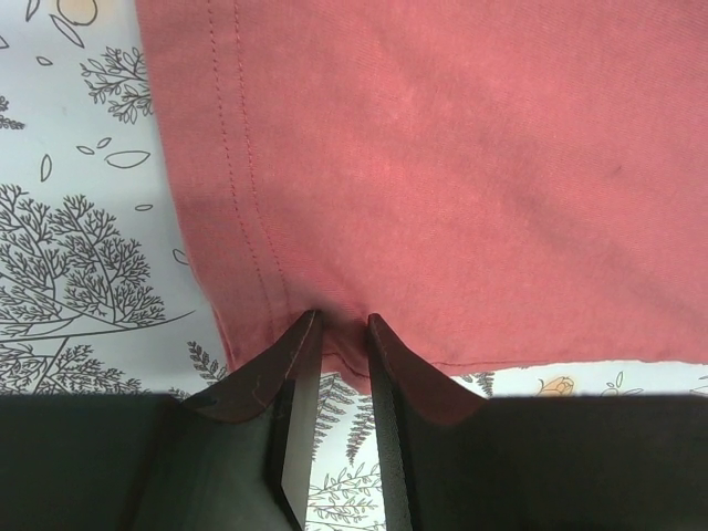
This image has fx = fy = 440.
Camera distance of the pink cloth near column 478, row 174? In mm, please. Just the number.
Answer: 138
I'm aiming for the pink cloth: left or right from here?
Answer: right
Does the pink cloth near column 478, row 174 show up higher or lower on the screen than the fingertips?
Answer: higher
